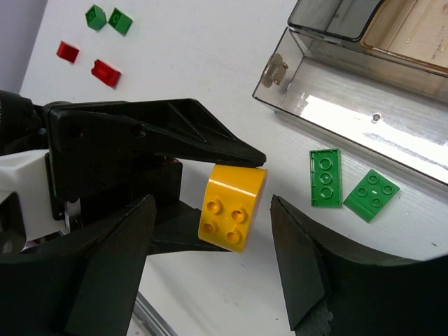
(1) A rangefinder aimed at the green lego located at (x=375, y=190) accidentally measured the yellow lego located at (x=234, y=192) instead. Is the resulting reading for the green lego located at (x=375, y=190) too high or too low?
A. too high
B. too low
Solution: B
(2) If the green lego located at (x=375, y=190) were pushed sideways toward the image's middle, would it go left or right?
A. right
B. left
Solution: B
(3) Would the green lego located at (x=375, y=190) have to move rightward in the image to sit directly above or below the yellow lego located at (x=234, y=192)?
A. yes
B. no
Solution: B
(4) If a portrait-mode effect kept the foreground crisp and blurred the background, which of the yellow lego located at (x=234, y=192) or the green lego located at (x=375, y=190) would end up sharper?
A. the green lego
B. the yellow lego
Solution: B
